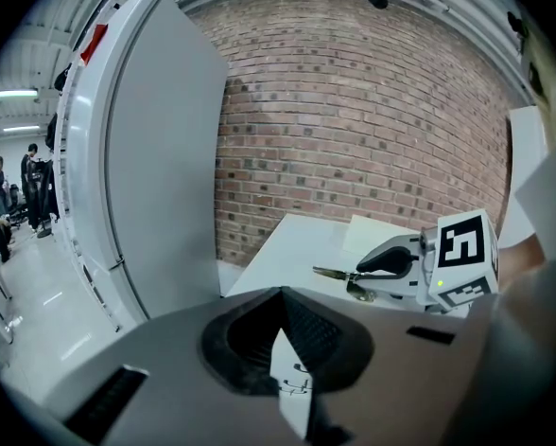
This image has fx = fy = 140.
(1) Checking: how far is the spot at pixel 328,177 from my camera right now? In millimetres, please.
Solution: 631
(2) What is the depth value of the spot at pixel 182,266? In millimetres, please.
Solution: 537
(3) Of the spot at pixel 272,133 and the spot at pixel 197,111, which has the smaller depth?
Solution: spot at pixel 197,111
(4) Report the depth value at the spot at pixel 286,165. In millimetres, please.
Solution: 652
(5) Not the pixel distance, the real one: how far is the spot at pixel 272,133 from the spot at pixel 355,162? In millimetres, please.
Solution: 412
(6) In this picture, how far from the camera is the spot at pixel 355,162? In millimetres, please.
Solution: 585
